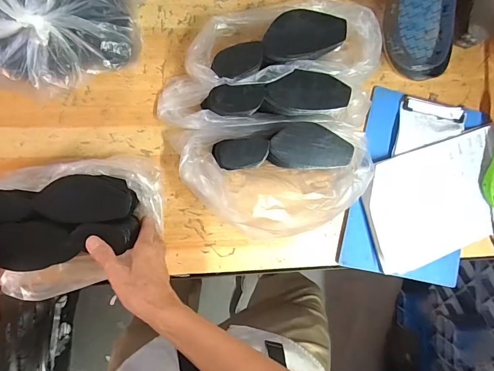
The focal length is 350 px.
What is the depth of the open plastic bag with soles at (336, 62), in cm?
54.1
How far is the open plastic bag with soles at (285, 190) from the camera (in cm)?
54.3
